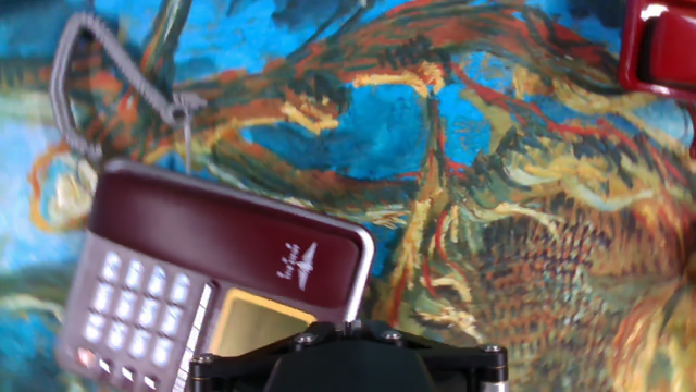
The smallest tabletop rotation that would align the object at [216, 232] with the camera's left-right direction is 17 degrees.
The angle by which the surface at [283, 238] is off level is 12 degrees.
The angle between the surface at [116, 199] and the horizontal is 7 degrees.
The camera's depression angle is 87 degrees.
